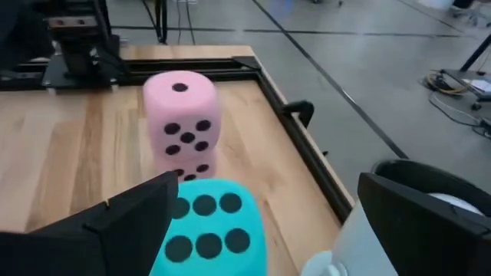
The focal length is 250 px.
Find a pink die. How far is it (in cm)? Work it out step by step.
Pixel: (179, 91)
Edges: (176, 71), (190, 158)
Size in the image = √((190 − 176)² + (158 − 71)²) = 88 px
True size ≈ 10.3 cm
Depth = focal length × true size / size in the image = 250 × 10.3 / 88 = 29.3 cm
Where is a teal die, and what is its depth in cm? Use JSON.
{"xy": [213, 245], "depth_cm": 16.1}
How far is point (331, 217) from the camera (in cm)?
37.7
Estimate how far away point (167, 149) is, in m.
0.280
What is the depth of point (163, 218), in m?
0.092
